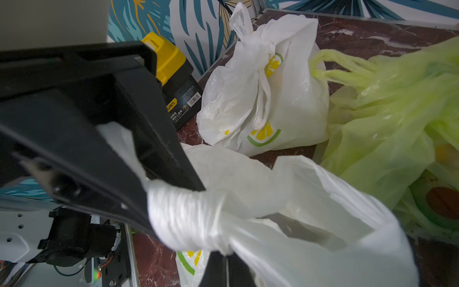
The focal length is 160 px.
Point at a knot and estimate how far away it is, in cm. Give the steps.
Pixel: (261, 64)
Edge pixels: (251, 68), (260, 38)
Size in the image = √((260 - 251)² + (68 - 38)²) = 31 px
True size ≈ 5.3 cm
Depth = focal length × true size / size in the image = 160 × 5.3 / 31 = 27.4 cm
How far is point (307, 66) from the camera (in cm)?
20.8
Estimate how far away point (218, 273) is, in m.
0.06
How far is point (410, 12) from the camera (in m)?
0.32
